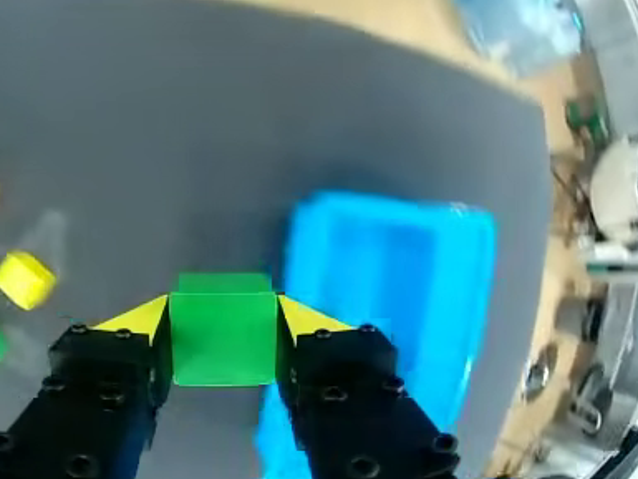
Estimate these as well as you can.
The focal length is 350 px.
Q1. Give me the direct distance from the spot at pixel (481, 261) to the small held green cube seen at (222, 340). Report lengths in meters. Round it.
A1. 0.24

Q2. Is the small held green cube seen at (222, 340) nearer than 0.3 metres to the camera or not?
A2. Yes

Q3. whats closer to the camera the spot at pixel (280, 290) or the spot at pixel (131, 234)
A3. spot at pixel (131, 234)

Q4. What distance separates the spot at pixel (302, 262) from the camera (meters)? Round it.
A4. 0.24

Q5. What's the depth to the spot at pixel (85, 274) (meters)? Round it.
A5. 0.23

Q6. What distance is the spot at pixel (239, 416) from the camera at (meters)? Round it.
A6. 0.28

